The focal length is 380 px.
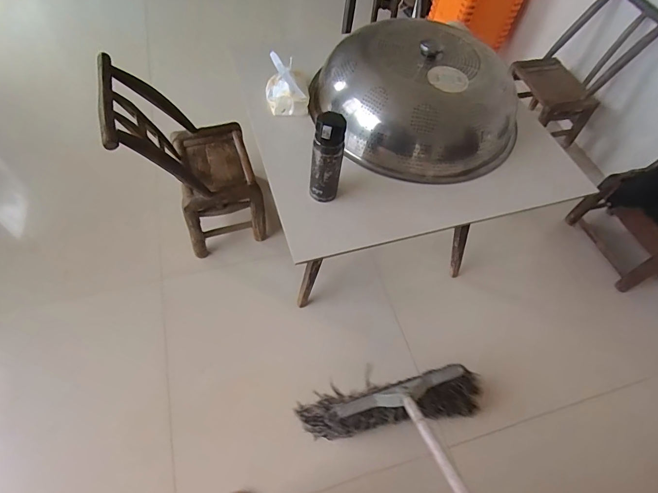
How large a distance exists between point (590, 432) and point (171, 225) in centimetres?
183.1

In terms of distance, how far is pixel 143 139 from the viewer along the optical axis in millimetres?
1181

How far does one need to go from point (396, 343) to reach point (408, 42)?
0.955 metres

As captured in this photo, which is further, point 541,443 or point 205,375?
point 541,443

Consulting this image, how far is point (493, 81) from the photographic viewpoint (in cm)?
94.5

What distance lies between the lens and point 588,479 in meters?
1.430

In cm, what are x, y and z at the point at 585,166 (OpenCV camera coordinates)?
(142.2, -44.2, 211.9)

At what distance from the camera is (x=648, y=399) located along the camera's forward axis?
1.485m

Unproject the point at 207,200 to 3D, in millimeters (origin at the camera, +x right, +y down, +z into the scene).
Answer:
(-424, -159, 1342)

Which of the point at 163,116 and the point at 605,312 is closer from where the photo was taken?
the point at 163,116

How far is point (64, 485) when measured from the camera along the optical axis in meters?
1.201

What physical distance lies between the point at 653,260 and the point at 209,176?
171.7 cm

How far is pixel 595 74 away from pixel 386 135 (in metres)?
1.469

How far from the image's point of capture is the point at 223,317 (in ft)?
5.047

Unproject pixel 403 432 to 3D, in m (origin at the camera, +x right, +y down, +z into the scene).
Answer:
(0.228, 0.571, 1.172)

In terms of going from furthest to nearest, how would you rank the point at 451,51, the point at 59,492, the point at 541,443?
the point at 541,443 > the point at 59,492 > the point at 451,51

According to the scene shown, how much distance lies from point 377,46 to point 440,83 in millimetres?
240

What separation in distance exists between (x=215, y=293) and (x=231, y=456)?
605 mm

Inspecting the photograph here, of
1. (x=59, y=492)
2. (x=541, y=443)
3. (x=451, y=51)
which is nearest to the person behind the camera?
(x=451, y=51)

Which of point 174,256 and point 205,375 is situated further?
point 174,256

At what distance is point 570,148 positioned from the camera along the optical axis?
208.0 cm

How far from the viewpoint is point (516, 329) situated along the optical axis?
1.583 metres

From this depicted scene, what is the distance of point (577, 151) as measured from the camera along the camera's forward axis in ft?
6.786
